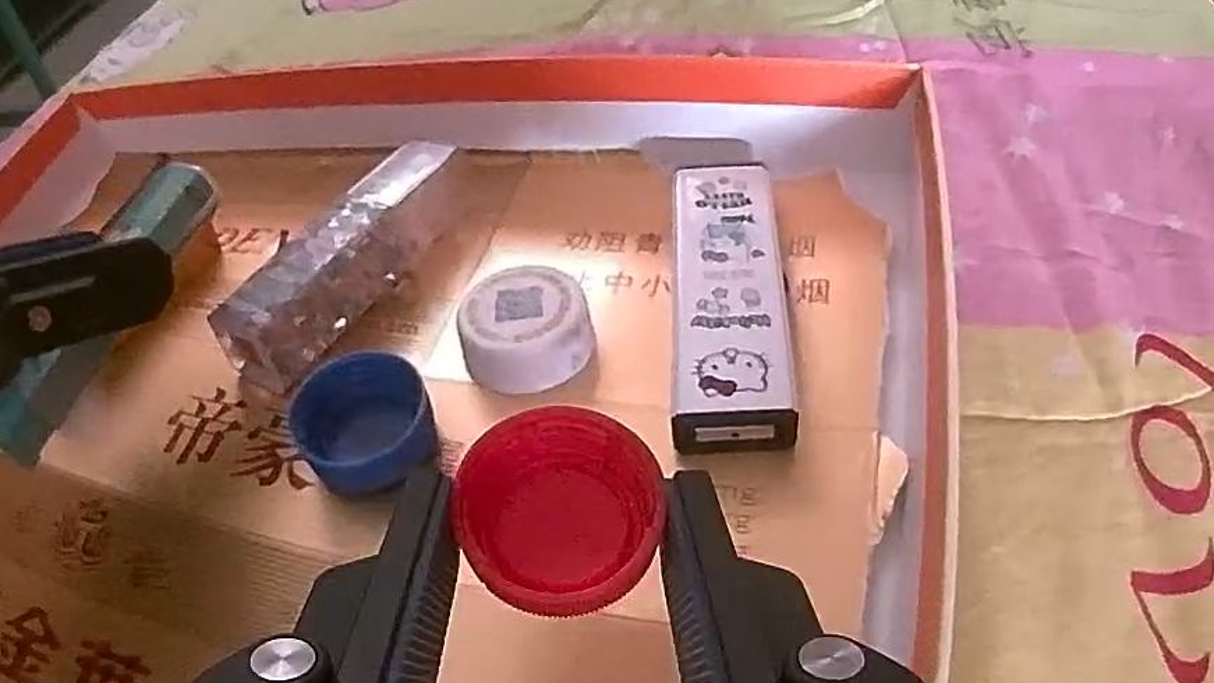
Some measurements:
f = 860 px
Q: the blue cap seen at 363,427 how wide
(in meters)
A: around 0.031 m
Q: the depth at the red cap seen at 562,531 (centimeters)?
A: around 11.6 cm
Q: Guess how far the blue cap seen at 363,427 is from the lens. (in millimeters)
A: around 180 mm
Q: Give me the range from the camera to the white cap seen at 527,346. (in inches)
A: around 7.1 in
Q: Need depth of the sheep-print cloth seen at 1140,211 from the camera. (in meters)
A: around 0.196 m
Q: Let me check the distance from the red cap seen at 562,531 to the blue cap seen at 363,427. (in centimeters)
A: around 7.7 cm
